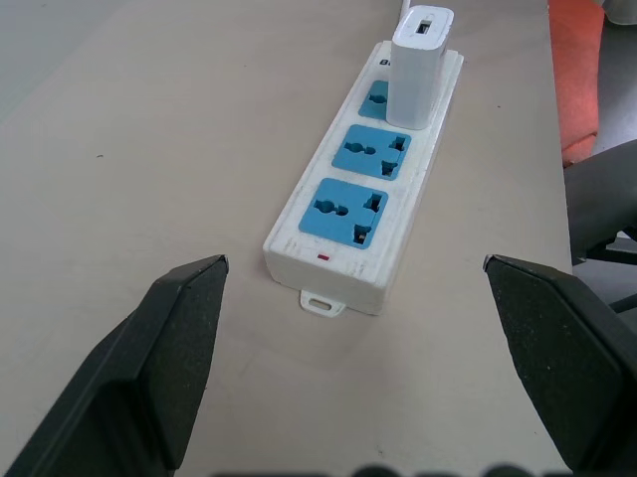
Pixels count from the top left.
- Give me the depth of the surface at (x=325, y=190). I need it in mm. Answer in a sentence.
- I'd say 185 mm.
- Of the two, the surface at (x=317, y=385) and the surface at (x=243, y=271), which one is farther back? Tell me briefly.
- the surface at (x=243, y=271)
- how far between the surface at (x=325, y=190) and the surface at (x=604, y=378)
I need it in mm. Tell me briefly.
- Around 139 mm.
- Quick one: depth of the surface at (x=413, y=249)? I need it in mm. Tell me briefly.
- Depth: 206 mm.
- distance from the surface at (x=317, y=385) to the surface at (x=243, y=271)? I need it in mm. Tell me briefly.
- Best guess: 70 mm.
